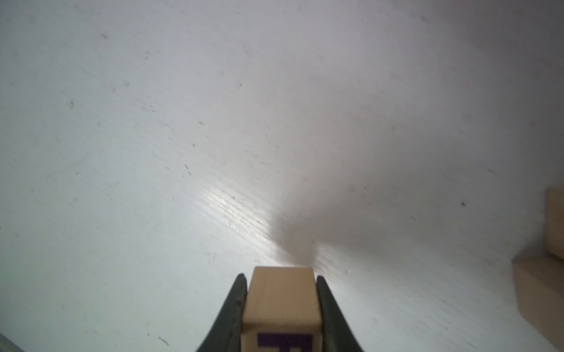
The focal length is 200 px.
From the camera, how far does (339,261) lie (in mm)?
116

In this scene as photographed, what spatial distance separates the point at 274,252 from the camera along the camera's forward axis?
12.2 centimetres

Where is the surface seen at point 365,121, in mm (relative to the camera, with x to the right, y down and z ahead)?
(41, -25, 98)

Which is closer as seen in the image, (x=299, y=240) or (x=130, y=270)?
(x=299, y=240)

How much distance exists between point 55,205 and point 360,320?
0.22 meters

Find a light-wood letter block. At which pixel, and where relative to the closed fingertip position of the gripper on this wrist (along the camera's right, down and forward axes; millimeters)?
(282, 297), offset (-1, -5, -16)

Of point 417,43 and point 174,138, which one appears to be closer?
point 417,43

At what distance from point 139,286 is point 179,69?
144mm

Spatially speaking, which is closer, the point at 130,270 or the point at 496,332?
the point at 496,332

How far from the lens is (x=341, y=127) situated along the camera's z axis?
0.329ft

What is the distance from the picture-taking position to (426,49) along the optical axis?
88mm

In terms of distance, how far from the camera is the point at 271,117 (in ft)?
0.34

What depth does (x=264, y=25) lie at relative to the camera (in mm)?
97

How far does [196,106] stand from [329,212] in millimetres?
93

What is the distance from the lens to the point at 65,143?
131 millimetres

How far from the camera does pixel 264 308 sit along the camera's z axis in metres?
0.07

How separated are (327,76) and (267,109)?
0.109ft

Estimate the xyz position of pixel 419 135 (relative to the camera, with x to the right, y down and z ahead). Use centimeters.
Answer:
(6.5, -1.8, 9.5)
